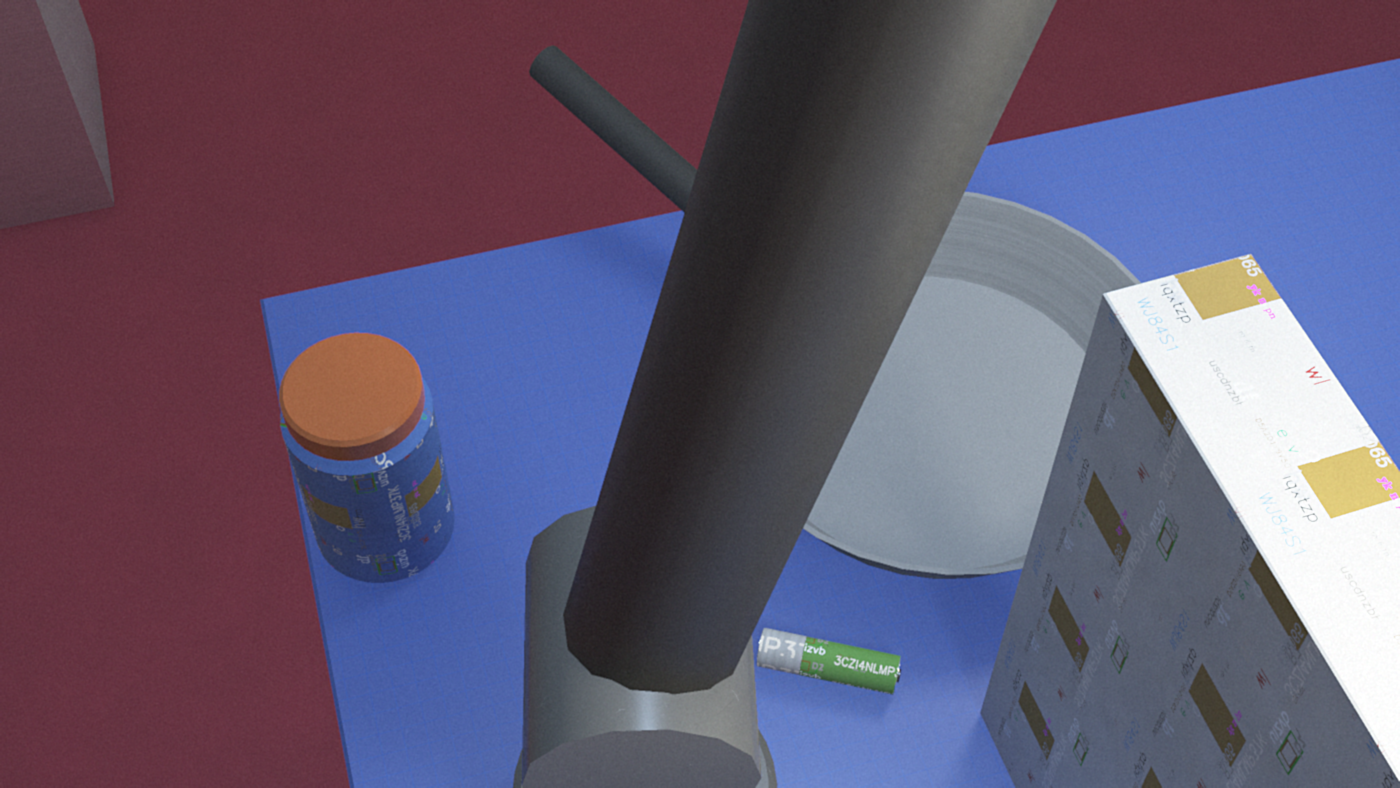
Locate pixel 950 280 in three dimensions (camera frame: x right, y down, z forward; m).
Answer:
(0.137, -0.062, 0.974)

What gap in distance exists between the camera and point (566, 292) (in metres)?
0.973

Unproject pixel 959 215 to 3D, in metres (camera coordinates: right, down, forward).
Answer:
(0.140, -0.096, 0.960)

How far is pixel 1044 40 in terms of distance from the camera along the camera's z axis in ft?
7.021

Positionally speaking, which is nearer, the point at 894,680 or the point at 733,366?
the point at 733,366

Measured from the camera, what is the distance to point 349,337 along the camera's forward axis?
80.2cm

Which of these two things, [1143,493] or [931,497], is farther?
[931,497]

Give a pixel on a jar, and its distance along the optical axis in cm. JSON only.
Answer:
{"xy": [367, 456], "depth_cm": 77.8}

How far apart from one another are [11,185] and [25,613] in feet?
1.637

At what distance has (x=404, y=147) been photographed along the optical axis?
2030 mm

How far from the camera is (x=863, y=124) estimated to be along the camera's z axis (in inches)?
15.92

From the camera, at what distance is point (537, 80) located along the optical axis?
98.2cm

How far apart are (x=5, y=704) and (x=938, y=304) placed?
1.052 metres

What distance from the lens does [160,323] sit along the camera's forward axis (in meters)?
1.877

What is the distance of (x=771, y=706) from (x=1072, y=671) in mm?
177

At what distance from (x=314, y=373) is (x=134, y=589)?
0.987 meters

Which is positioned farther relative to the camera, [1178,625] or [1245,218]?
[1245,218]

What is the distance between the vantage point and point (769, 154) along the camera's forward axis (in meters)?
0.424
